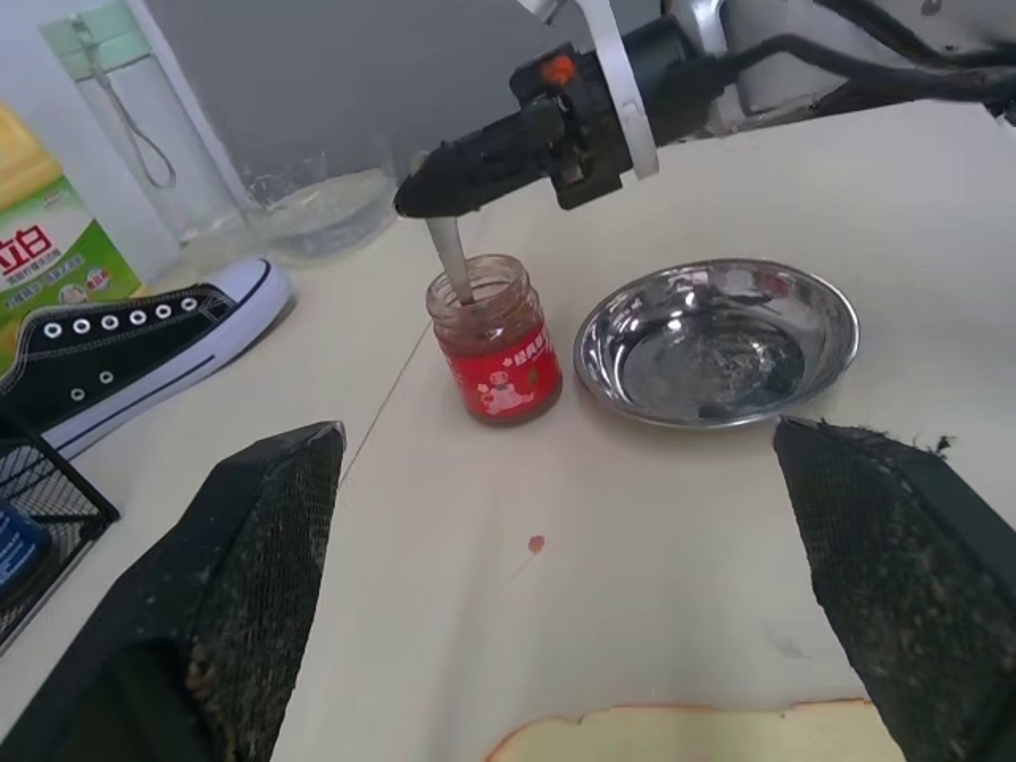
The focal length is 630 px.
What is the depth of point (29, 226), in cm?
48.4
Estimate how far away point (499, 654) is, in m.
0.25
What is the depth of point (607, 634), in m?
0.24
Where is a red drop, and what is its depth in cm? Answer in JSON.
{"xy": [537, 545], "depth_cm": 28.4}
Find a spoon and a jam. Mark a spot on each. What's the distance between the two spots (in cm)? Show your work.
Spoon: pixel (451, 254), depth ≈ 29.8 cm
Jam: pixel (497, 342), depth ≈ 31.2 cm
Offset in the image plane ≈ 4.6 cm
Depth offset = 31.2 - 29.8 = 1.4 cm
Straight-line distance = √(offset in the image plane² + depth offset²) = √(4.6² + 1.4²) = 4.8 cm
